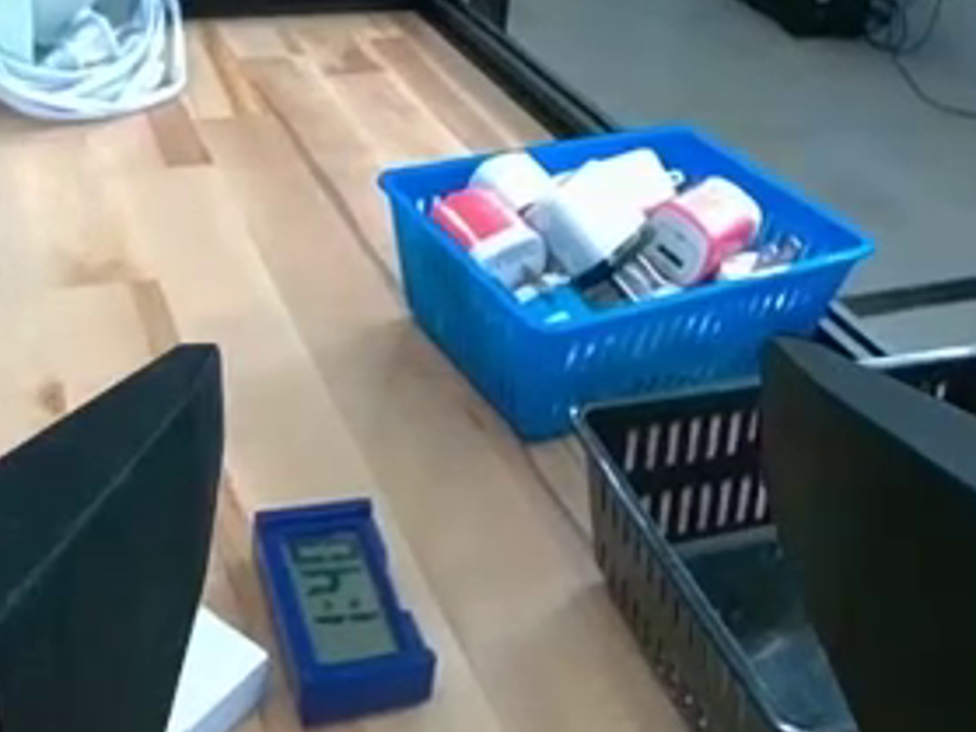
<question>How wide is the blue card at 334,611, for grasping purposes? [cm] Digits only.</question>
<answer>3.4</answer>
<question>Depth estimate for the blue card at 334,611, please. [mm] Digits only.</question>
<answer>304</answer>
